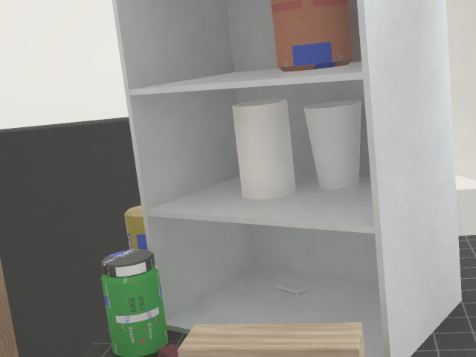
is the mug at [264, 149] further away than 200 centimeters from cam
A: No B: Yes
A: No

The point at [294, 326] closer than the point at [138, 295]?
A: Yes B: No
A: Yes

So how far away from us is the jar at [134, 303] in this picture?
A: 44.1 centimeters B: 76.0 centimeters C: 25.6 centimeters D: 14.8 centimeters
B: 76.0 centimeters

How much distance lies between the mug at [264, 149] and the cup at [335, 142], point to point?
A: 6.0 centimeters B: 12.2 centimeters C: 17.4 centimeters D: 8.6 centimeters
D: 8.6 centimeters

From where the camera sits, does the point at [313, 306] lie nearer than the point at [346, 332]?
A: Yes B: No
B: No

